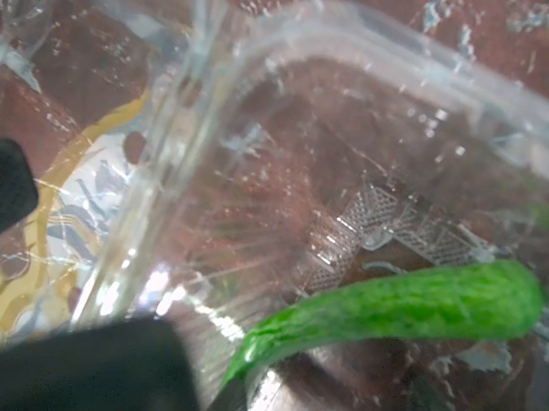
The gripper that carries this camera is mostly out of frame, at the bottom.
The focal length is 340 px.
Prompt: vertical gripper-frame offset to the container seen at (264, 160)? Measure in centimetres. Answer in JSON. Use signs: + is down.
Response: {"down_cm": -5}

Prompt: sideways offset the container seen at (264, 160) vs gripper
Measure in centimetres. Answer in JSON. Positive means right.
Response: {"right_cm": -2}

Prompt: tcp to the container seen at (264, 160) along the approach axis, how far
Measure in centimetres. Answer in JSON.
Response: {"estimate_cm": 4}

